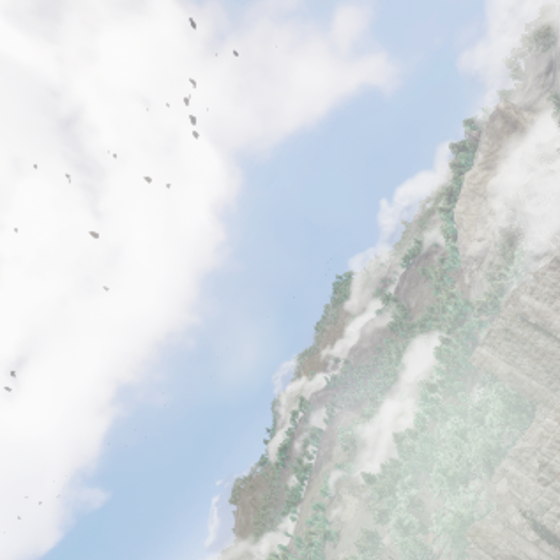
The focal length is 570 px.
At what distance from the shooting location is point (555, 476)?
18126 millimetres

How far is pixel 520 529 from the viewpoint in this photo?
26.7m

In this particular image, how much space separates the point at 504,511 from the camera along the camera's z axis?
27612 mm

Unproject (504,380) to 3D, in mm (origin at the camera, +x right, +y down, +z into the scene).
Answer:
(16127, 7516, 39121)

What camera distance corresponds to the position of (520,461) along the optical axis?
2943 cm

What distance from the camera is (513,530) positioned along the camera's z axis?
25221 millimetres

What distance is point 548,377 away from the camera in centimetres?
3748

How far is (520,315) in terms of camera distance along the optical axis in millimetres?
37510

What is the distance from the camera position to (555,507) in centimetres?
1832

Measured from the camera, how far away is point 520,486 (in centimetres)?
2885

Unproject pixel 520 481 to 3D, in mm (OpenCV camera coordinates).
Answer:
(13330, 11256, 29226)
